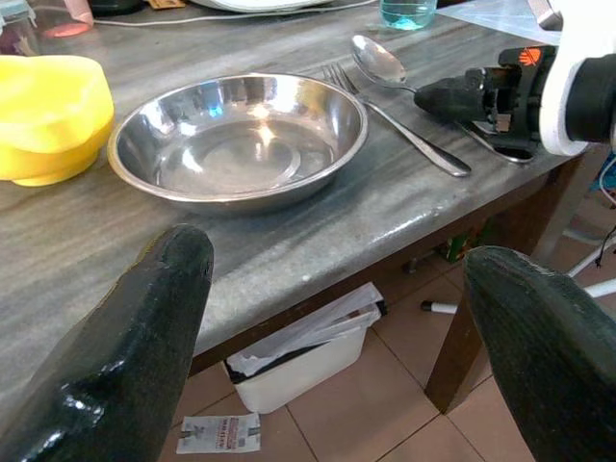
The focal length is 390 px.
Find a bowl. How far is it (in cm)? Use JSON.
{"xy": [236, 135], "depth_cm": 27.6}
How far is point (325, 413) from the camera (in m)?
0.841
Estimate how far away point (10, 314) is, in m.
0.179
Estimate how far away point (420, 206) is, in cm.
22.6
